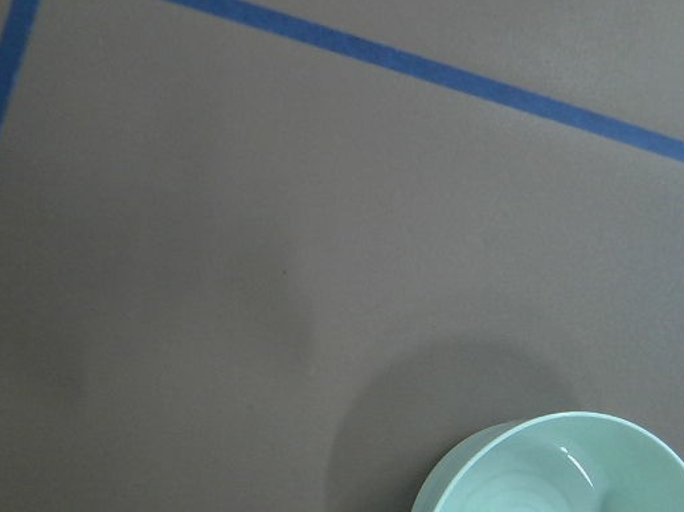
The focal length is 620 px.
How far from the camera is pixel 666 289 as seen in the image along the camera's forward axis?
277mm

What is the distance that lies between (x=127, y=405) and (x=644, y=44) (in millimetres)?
277

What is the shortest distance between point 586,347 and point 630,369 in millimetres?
24

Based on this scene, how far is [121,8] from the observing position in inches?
9.55

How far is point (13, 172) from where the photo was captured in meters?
0.229

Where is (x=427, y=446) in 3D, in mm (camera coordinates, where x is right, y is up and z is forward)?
(35, -77, 248)

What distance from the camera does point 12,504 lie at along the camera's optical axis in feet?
0.710

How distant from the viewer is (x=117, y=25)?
242 mm

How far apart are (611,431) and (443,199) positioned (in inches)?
4.46

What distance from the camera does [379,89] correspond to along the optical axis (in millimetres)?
260

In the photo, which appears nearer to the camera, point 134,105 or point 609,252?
point 134,105

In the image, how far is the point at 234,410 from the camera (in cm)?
23.5

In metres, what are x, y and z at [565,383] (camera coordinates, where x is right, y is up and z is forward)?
(0.096, -0.055, 0.262)

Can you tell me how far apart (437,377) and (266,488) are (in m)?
0.080

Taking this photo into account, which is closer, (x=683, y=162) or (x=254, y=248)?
(x=254, y=248)

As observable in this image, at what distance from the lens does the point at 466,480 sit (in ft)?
0.796

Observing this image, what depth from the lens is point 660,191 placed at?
0.924 feet

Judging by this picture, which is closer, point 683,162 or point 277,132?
point 277,132

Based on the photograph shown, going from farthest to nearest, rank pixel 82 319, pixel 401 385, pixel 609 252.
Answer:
pixel 609 252, pixel 401 385, pixel 82 319

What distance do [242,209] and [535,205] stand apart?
0.126m

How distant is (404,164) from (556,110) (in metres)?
0.076

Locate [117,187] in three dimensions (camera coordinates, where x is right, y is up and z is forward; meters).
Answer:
(-0.085, 0.026, 0.235)

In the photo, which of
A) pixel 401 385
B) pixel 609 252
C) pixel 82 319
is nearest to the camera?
pixel 82 319
